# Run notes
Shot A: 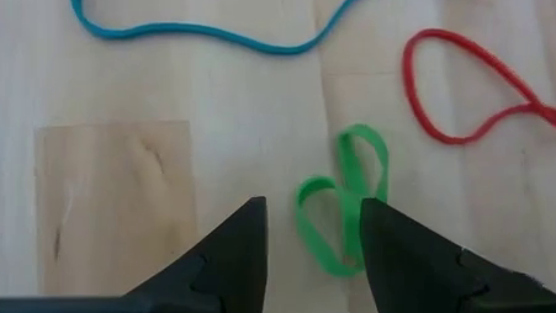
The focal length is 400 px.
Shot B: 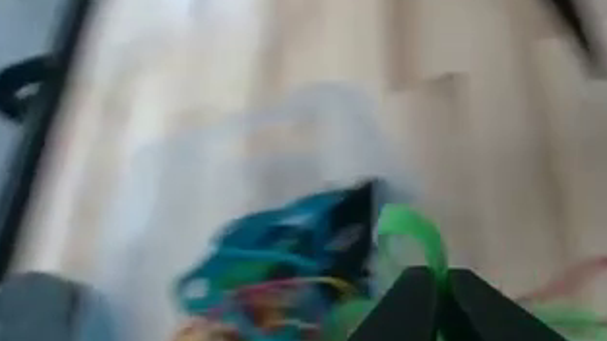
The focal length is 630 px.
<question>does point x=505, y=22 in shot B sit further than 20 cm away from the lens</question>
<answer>Yes</answer>
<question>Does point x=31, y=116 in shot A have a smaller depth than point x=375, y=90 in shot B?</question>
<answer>Yes</answer>
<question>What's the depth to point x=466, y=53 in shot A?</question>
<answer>14.3 cm</answer>
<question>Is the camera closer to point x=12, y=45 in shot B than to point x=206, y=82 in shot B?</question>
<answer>No</answer>
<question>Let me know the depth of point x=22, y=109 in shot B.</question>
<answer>59.2 cm</answer>
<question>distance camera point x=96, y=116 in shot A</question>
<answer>11.6 cm</answer>
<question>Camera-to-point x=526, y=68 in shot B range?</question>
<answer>31.2 cm</answer>
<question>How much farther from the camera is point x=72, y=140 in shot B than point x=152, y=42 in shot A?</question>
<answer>41.4 cm</answer>
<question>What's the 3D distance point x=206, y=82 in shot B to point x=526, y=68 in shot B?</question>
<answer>24.1 cm</answer>
